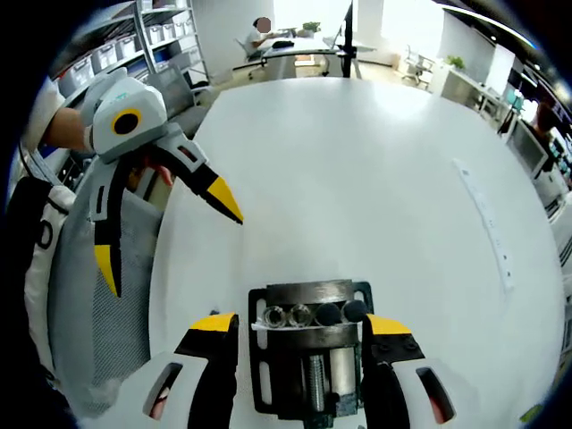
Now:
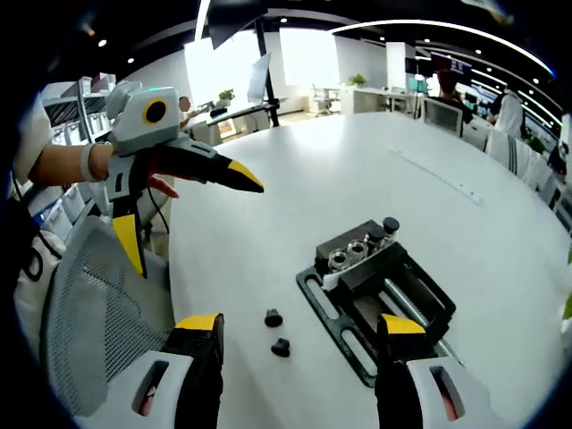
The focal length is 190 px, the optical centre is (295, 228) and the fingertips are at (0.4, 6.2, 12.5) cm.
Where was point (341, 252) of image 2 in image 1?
[282, 310]
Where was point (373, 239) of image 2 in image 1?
[319, 320]
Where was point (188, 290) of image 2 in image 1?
[171, 256]
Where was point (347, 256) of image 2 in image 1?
[285, 316]
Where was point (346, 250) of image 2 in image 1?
[288, 310]
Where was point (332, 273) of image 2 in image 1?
[263, 324]
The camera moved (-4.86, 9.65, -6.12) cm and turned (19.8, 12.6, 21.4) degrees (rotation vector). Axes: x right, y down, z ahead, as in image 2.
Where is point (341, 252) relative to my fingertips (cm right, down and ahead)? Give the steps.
Match in image 1: (282, 310)
Lens distortion: small
With the camera's turn undone = (282, 310) rotated by (-19.8, -12.6, -21.4) degrees = (285, 416)
Disparity in y = 416 − 252 = 164 px
Pixels from centre = 416 − 228 = 188 px
Depth = (focal length × move down − pixels from centre × move ahead) / disparity = (190 × 9.65 − 188 × (-6.12)) / 164 = (1833.5 − (-1150.56)) / 164 = 2984.06 / 164 = 18.2 cm
Right of the camera ≈ 4.6 cm
Down from the camera ≈ 2.4 cm
Offset = (right, down, depth) − fingertips = (4.6, 2.4, 18.2) − (0.4, 6.2, 12.5) = (4.2, -3.8, 5.7) cm
Between the fingers? no
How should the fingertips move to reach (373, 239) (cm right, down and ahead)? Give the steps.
Match in image 1: (319, 320)
Lens distortion: small
With the camera's turn undone = (319, 320) rotated by (-19.8, -12.6, -21.4) degrees = (332, 404)
Disparity in y = 404 − 239 = 165 px
Pixels from centre = 404 − 228 = 176 px
Depth = (focal length × move down − pixels from centre × move ahead) / disparity = (190 × 9.65 − 176 × (-6.12)) / 165 = (1833.5 − (-1077.12)) / 165 = 2910.62 / 165 = 17.6 cm
Right of the camera ≈ 7.6 cm
Down from the camera ≈ 1.1 cm
Offset = (right, down, depth) − fingertips = (7.6, 1.1, 17.6) − (0.4, 6.2, 12.5) = (7.2, -5.1, 5.1) cm
Between the fingers? no
